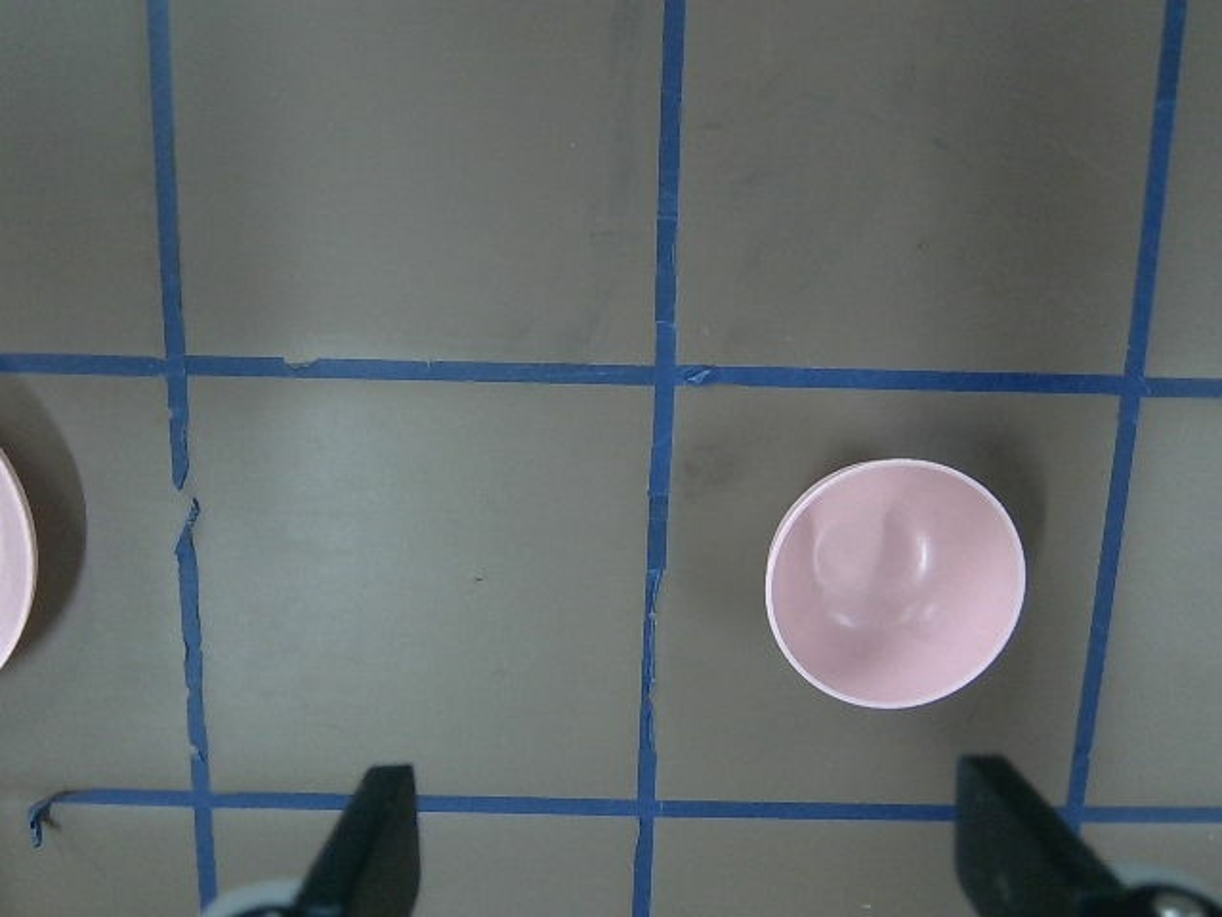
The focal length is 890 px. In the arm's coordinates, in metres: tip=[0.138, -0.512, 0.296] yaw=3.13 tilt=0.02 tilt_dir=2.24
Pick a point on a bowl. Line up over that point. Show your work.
Bowl: pixel (898, 568)
Where the gripper would land: (636, 506)
Offset right in the image ≈ 0.134 m
Offset up in the image ≈ -0.035 m
Image right, in the arm's axes = (cos(yaw), sin(yaw)) = (cos(3.13), sin(3.13)) = (-1.000, 0.012)
Image up, in the arm's axes = (-sin(yaw), cos(yaw)) = (-0.012, -1.000)
Move = offset right × image right + offset up × image up = 0.134 × (-1.000, 0.012) + (-0.035) × (-0.012, -1.000) = (-0.134, 0.037) m
Target = tip + move = (0.138, -0.512) + (-0.134, 0.037) = (0.004, -0.475) m
Length of the move = √((-0.134)² + 0.037²) = 0.139 m
Lined up before moving (within 0.02 m)? 0.139 ≥ 0.02, so no
